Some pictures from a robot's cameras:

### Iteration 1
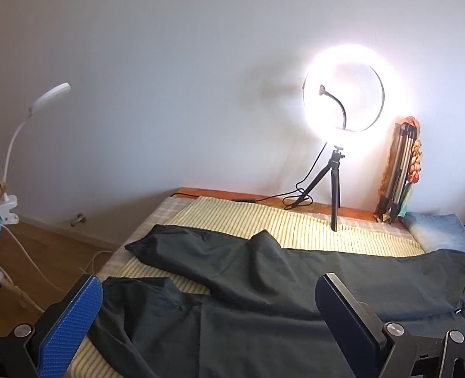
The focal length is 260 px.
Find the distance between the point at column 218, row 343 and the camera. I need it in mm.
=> 306mm

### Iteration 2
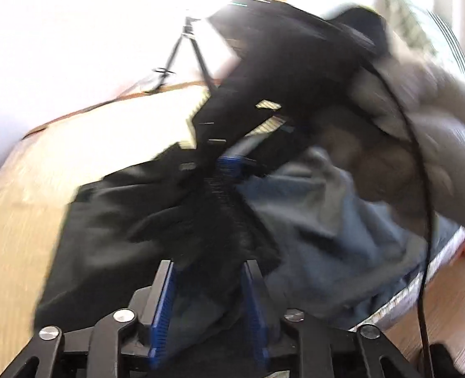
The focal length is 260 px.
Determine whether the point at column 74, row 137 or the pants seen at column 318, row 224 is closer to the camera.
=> the pants seen at column 318, row 224
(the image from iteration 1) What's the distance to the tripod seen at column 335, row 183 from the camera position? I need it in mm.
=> 643mm
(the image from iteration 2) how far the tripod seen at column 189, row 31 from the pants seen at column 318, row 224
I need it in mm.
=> 509mm
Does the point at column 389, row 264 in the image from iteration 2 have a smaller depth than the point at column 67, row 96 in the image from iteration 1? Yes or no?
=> yes
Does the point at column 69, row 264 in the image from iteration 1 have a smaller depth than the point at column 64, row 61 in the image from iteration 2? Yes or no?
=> no
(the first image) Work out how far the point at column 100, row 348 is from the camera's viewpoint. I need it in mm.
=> 267mm
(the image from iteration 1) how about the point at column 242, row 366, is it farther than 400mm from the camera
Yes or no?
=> no
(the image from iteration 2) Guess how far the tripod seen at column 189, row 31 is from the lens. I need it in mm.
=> 501mm
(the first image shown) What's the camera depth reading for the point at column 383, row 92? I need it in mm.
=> 558mm
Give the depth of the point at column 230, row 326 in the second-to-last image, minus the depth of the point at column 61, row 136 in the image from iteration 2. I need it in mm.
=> -77mm
